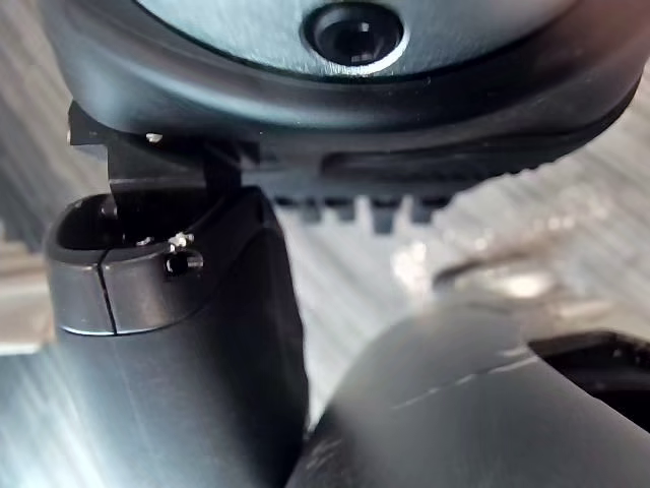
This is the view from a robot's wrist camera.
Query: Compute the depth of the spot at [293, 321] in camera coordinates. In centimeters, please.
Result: 7.2 centimeters
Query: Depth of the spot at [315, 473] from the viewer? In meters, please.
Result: 0.065 meters
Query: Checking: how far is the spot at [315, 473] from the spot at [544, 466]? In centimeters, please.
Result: 4.8 centimeters
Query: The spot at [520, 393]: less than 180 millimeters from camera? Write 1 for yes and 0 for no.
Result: 1
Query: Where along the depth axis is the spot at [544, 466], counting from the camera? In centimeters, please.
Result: 6.3 centimeters
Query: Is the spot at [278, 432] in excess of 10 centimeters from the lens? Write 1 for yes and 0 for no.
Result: 0
